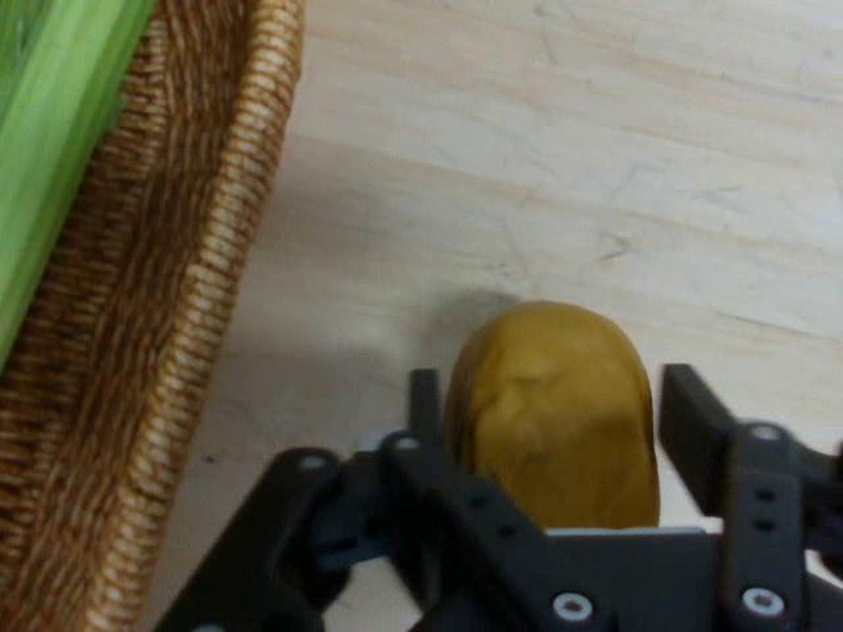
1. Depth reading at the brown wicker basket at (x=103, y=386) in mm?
218 millimeters
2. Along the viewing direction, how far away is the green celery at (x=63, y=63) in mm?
169 millimeters
